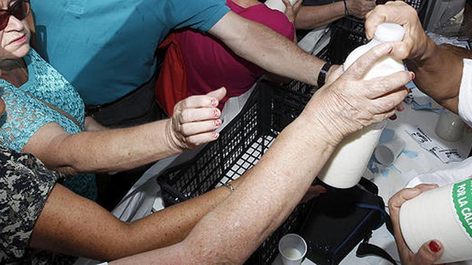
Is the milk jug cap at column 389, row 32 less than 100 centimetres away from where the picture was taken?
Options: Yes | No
Yes
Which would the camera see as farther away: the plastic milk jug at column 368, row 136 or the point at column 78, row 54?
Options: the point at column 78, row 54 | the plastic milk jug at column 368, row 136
the point at column 78, row 54
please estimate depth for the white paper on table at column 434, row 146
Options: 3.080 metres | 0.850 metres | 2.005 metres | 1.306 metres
1.306 metres
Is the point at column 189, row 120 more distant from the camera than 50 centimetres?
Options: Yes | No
Yes
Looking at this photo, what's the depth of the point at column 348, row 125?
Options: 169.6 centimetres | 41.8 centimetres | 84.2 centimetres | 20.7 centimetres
84.2 centimetres
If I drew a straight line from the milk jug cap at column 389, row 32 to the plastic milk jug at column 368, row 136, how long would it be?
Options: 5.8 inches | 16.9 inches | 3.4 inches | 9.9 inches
5.8 inches
